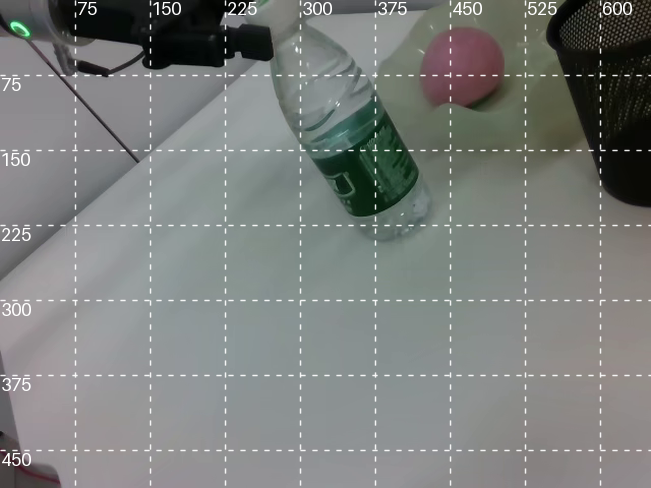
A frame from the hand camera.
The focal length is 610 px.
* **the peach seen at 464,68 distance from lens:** 46 centimetres
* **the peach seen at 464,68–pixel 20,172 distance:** 60 centimetres
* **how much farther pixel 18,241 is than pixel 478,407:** 51 centimetres
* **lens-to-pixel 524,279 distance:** 35 centimetres
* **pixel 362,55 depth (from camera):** 72 centimetres
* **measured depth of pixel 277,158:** 64 centimetres
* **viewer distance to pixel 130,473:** 41 centimetres
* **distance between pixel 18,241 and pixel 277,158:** 41 centimetres
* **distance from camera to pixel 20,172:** 80 centimetres
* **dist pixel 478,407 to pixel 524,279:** 8 centimetres
